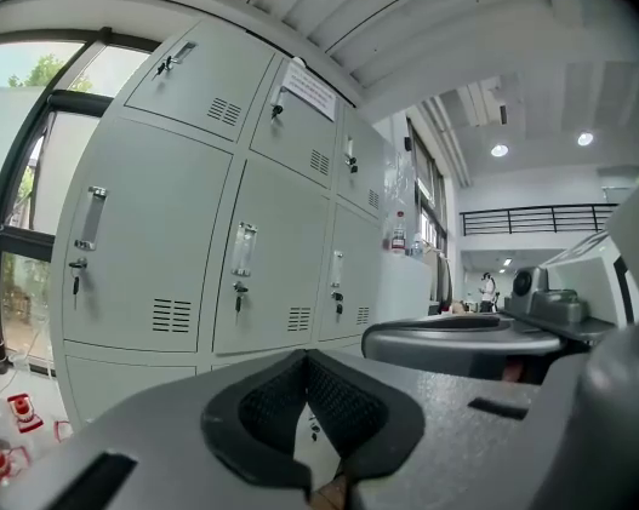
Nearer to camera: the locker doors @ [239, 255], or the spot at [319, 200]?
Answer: the locker doors @ [239, 255]
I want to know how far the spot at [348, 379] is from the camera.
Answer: 6.9cm
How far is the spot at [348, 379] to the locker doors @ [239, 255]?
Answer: 33.8cm
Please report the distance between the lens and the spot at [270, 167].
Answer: 40.4cm
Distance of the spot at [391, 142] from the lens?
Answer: 190.2cm
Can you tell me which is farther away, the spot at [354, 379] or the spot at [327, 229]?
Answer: the spot at [327, 229]
